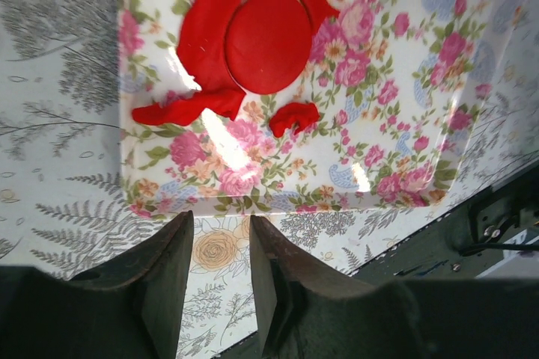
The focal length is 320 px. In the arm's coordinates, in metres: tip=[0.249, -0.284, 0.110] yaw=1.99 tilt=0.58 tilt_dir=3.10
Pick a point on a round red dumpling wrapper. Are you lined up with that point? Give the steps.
Round red dumpling wrapper: pixel (269, 34)
Spot straight below the gripper: (183, 163)
Error right in the image ≈ 0.059 m
Error up in the image ≈ 0.088 m
Image right, in the arm's axes = (cos(yaw), sin(yaw)) = (cos(1.99), sin(1.99)) = (-0.407, 0.913)
Image up, in the arm's axes = (-sin(yaw), cos(yaw)) = (-0.913, -0.407)
Move = error right × image right + error up × image up = 0.059 × (-0.407, 0.913) + 0.088 × (-0.913, -0.407) = (-0.104, 0.018) m
Goal = tip + move = (0.249, -0.284) + (-0.104, 0.018) = (0.145, -0.266) m
Distance to move = √((-0.104)² + 0.018²) = 0.106 m
Lined up (within 0.02 m)? 0.106 ≥ 0.02, so no
